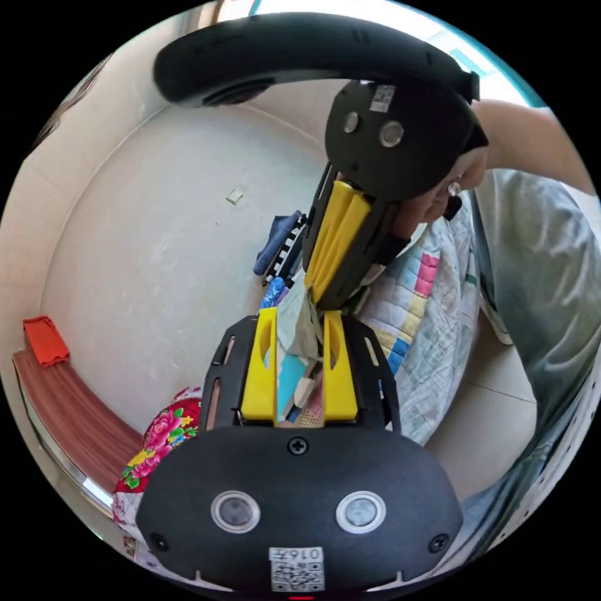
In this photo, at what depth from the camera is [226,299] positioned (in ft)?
4.842

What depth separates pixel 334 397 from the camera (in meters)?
0.066

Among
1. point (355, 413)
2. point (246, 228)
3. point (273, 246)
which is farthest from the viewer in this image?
point (246, 228)

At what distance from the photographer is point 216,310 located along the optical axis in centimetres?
144.3

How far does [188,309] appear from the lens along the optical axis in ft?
4.246

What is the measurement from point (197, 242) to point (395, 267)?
1.558m

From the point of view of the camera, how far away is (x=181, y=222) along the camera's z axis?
1.238m

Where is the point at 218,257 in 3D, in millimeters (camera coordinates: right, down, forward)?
(-765, -426, 1425)

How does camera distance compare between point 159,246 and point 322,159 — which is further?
point 322,159

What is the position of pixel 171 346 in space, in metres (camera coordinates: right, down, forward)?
(-1.130, 0.348, 1.232)

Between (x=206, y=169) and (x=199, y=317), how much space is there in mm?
1470

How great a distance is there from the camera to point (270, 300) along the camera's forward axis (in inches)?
43.01

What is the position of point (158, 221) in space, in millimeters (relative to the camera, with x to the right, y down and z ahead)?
(-1305, -749, 1147)

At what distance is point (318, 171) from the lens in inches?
69.17

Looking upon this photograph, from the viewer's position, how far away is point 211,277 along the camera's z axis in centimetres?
140.1

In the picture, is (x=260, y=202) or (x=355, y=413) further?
(x=260, y=202)

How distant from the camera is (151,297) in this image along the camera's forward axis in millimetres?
1160

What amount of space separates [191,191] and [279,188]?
35.13 inches

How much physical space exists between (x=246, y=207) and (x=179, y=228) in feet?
2.174

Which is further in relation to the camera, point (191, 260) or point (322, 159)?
point (322, 159)

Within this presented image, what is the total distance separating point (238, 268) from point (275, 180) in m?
1.041

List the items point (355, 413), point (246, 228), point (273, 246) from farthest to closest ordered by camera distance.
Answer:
1. point (246, 228)
2. point (273, 246)
3. point (355, 413)

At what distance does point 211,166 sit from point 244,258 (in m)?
1.079
